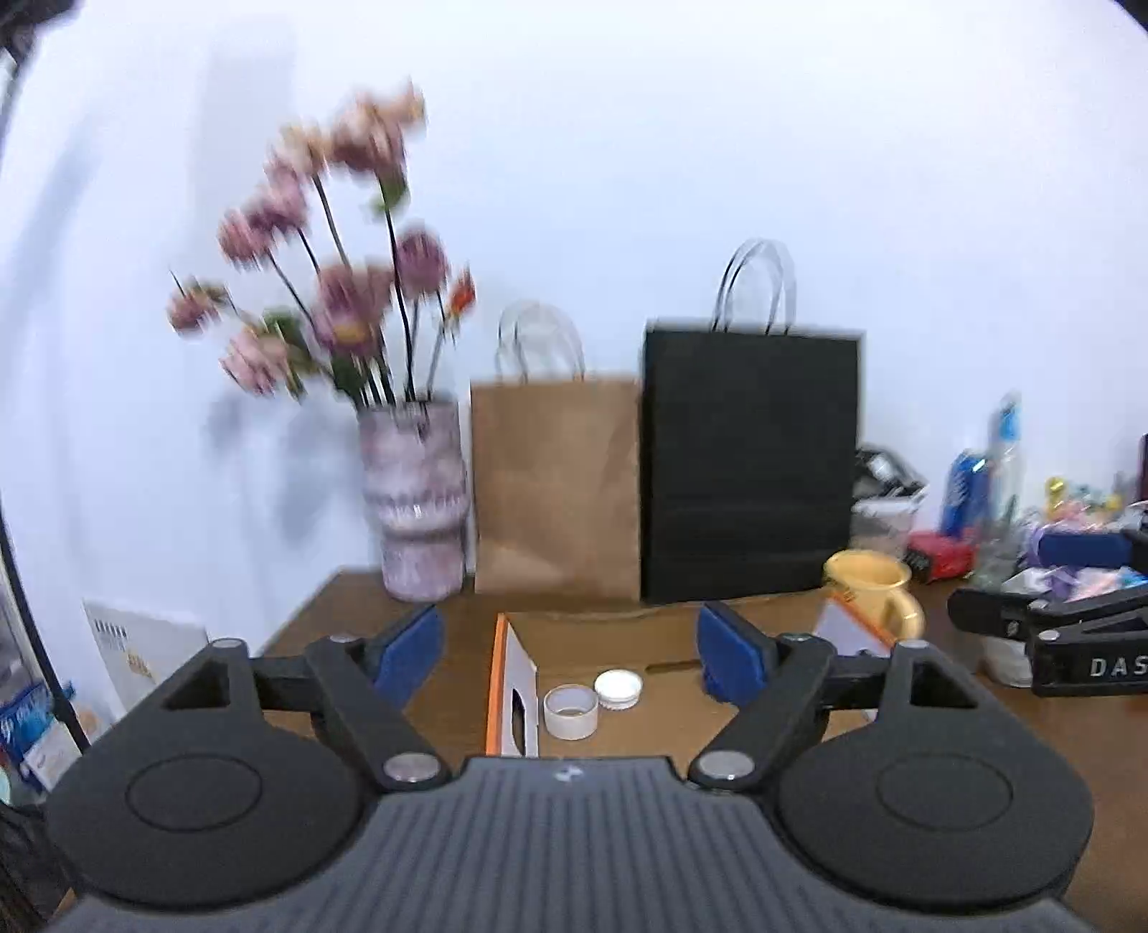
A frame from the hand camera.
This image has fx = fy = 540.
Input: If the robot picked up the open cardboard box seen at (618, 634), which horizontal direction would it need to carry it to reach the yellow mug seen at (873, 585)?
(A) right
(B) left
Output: (A)
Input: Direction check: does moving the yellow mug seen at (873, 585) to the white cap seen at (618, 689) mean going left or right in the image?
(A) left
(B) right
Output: (A)
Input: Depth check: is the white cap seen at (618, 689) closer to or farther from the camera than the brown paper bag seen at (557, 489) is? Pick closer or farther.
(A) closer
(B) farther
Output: (A)
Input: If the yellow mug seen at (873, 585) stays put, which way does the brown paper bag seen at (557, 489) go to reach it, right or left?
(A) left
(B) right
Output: (B)
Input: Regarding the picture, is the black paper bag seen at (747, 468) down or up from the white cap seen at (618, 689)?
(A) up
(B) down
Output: (A)
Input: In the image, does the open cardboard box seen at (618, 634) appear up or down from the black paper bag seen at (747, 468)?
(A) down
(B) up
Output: (A)
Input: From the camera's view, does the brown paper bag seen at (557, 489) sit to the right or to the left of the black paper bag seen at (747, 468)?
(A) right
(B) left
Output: (B)
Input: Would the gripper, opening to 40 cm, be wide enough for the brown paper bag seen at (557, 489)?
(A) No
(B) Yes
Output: (B)
